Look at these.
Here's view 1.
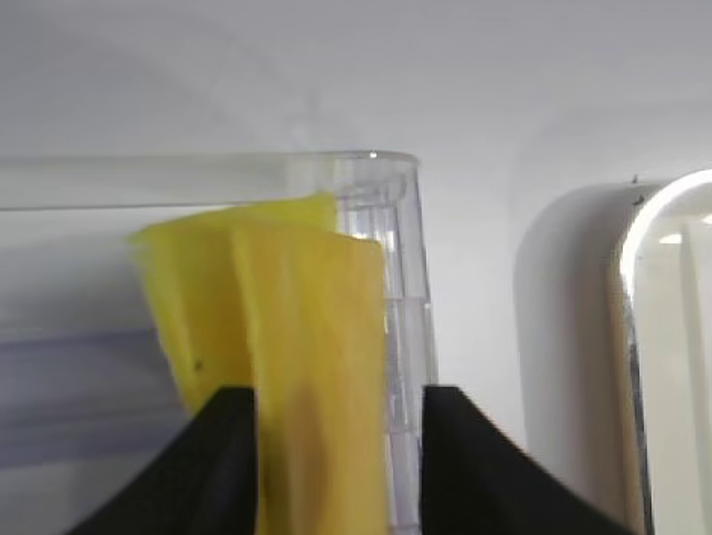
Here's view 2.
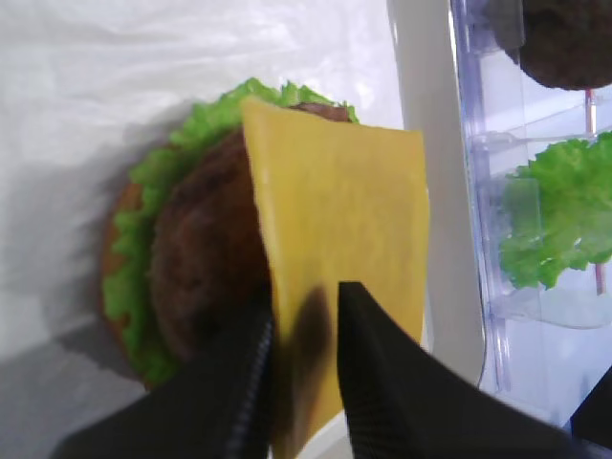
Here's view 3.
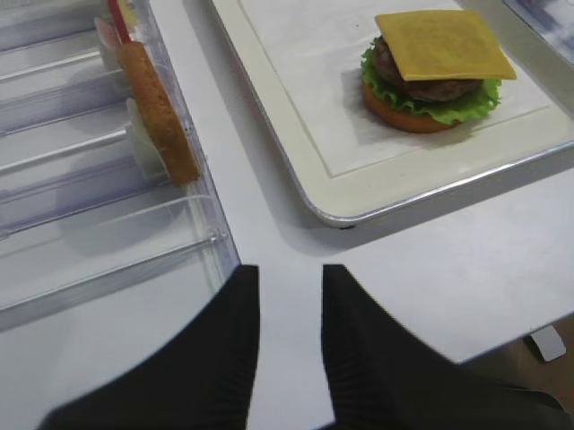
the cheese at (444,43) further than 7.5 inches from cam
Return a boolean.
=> True
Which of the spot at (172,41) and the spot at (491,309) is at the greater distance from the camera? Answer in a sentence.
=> The spot at (172,41), it's more distant.
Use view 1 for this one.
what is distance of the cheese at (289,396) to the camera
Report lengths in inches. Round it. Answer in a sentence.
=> Its depth is about 5 inches.
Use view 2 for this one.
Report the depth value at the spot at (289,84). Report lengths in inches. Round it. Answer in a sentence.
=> The depth is 6 inches.
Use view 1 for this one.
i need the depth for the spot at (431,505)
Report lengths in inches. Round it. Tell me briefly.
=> About 4 inches from the camera.
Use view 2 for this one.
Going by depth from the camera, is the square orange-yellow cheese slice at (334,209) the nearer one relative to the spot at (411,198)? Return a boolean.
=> True
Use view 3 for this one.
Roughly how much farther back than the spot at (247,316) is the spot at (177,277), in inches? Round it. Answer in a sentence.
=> The spot at (177,277) sits 8 inches further back.
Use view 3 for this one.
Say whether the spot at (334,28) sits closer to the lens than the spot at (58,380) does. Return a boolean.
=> False
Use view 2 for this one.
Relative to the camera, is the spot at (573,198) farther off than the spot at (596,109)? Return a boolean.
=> False
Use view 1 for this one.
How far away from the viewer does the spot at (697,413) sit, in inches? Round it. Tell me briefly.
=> 9 inches from the camera.
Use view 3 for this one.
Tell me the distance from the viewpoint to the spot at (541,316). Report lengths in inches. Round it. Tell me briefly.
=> Around 11 inches.
